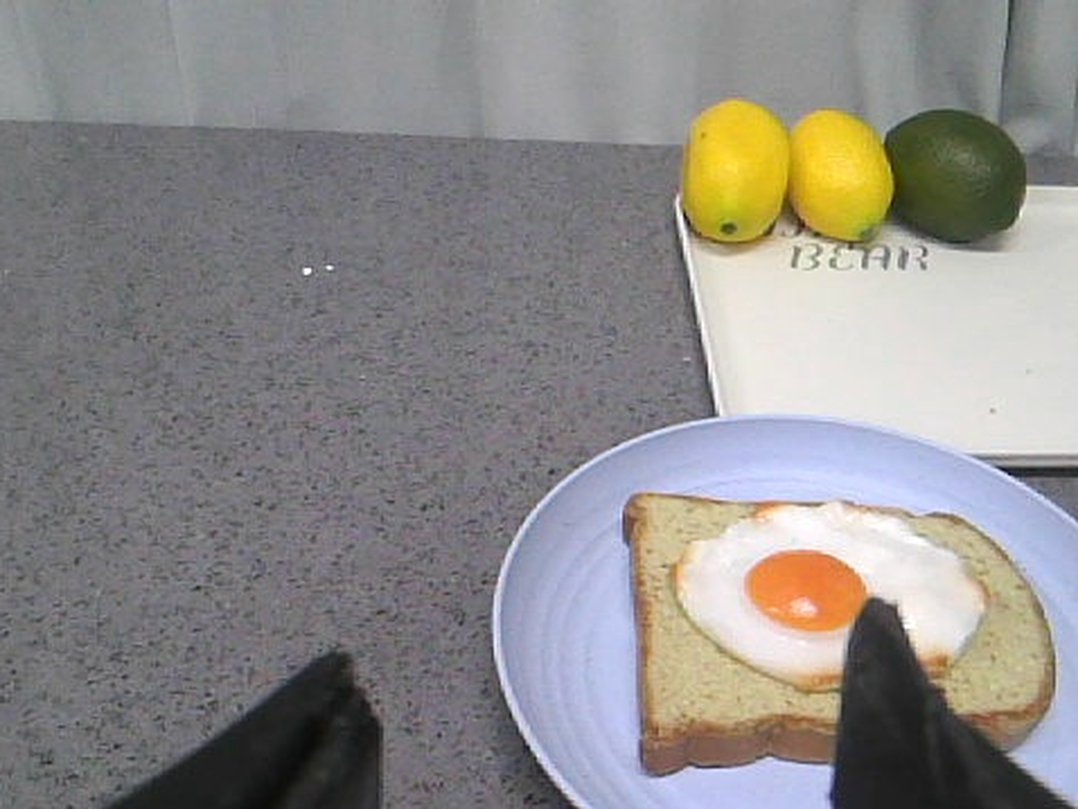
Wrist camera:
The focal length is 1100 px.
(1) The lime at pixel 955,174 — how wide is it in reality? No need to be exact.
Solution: 69 millimeters
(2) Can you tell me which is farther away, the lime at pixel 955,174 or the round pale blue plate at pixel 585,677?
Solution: The lime
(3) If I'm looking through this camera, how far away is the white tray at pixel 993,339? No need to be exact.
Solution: 569 millimeters
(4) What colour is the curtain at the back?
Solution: The curtain is a pale grey.
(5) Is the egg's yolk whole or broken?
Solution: Whole.
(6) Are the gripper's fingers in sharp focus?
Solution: No, they look blurry.
